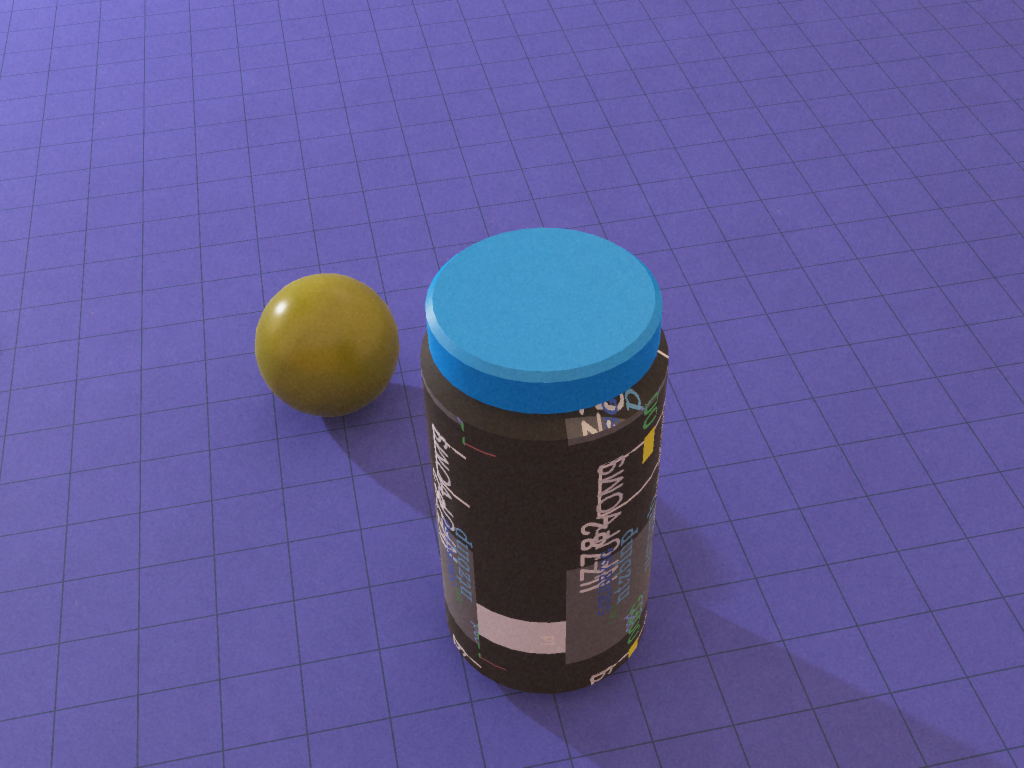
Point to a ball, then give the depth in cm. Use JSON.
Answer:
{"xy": [327, 345], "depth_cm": 46.2}

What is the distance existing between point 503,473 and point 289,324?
0.541 ft

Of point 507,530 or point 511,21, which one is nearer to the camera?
point 507,530

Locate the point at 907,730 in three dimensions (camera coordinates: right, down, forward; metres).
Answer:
(0.126, 0.110, 0.394)

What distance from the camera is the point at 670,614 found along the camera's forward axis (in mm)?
428

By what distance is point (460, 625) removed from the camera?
39.8cm

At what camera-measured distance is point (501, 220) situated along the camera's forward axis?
1.948ft

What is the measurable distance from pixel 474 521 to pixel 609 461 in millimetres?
46

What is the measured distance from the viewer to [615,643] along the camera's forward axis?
0.39 metres

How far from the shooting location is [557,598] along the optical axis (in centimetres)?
36.4

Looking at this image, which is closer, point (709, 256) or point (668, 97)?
point (709, 256)

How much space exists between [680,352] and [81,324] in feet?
0.86

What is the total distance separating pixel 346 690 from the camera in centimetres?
40.9

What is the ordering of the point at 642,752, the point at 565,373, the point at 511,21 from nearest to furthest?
the point at 565,373 < the point at 642,752 < the point at 511,21

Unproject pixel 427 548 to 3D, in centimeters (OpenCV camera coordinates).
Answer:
(-3.1, 6.0, 45.1)

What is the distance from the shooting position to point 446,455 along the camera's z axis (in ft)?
1.12

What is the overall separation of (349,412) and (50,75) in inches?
13.71

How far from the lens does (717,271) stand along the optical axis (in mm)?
562
